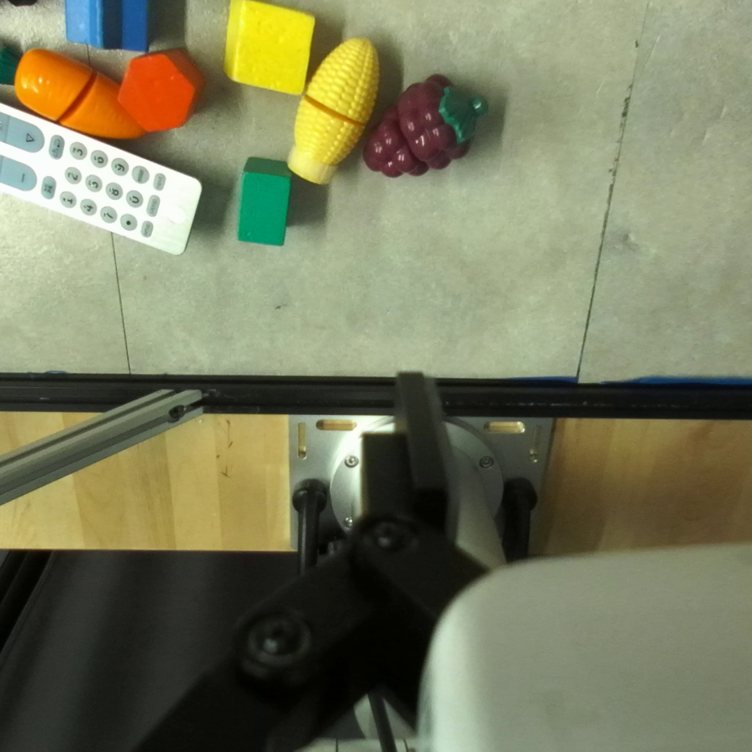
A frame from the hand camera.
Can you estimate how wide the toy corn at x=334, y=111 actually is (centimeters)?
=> Roughly 3.5 cm.
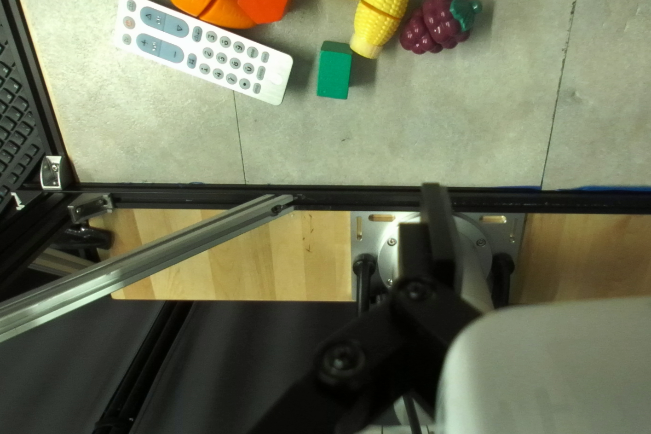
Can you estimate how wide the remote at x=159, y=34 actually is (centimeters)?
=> Roughly 4.7 cm.
